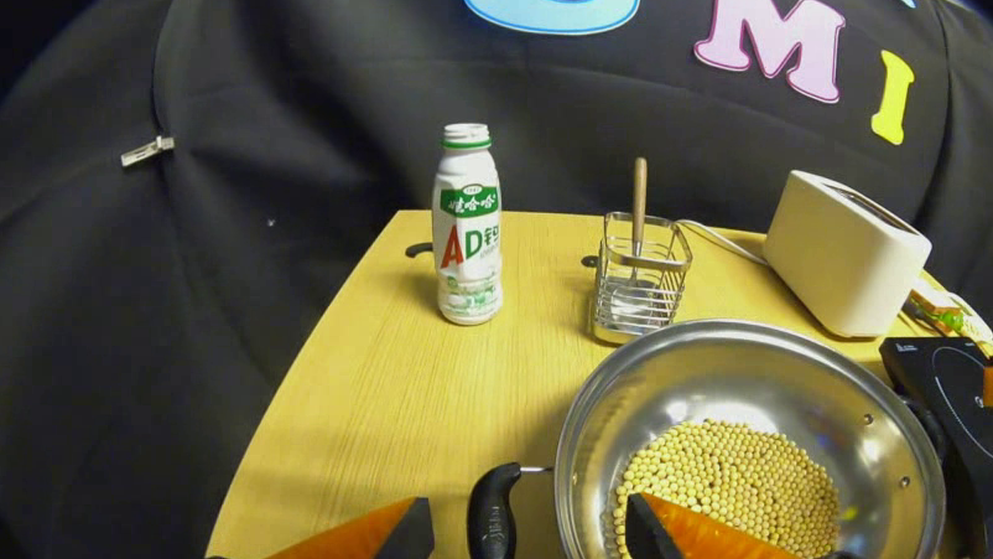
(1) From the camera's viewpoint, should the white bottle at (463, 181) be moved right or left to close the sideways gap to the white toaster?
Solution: right
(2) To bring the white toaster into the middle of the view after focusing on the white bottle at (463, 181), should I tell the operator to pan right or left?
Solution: right
